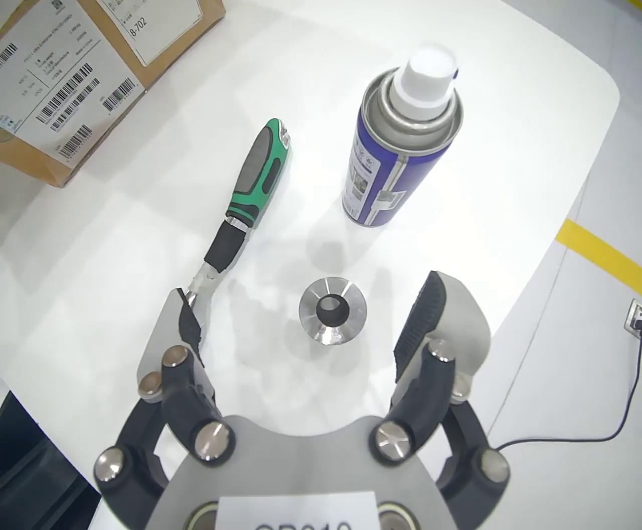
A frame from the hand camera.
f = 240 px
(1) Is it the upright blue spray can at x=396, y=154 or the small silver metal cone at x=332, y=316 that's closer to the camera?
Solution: The upright blue spray can
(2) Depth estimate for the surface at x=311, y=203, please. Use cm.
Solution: Approximately 19.5 cm
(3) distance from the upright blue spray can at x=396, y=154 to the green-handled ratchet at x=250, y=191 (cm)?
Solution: Approximately 10.4 cm
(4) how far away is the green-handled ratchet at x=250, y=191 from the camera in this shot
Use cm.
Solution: Approximately 16.9 cm
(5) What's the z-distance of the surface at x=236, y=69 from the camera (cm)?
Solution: Approximately 21.3 cm
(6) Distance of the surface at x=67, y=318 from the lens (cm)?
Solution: Approximately 19.7 cm
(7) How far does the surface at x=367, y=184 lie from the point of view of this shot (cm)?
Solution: Approximately 13.2 cm
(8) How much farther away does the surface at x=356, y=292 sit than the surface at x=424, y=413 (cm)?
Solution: Approximately 7.0 cm
